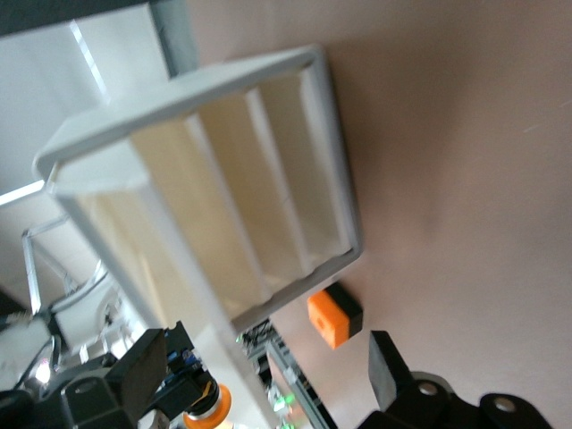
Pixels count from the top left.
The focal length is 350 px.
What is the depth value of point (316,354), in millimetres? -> About 1013 mm.
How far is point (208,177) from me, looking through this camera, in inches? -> About 14.2 in.
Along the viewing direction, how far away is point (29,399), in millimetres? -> About 99 mm.
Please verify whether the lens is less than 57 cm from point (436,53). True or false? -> True.
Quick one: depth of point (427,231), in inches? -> About 14.0 in.
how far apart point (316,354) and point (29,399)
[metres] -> About 0.990 m.
